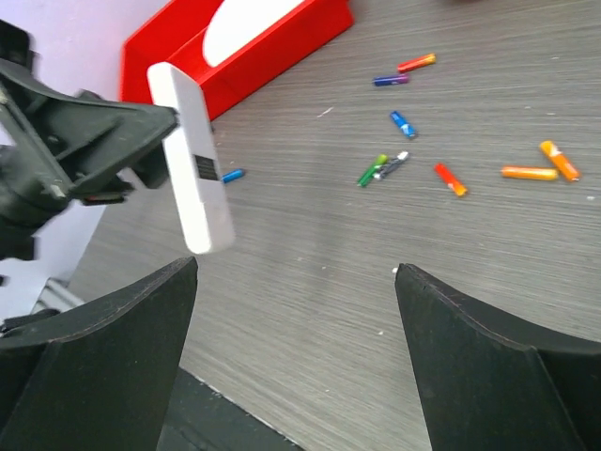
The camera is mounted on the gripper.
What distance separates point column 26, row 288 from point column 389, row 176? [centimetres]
~69.7 cm.

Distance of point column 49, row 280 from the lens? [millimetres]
~696 mm.

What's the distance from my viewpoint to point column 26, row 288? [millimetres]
~684 mm.

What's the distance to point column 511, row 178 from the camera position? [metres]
~0.336 m.

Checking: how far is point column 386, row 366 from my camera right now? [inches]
~13.2 in.

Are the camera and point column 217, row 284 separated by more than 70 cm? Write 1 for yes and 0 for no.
0

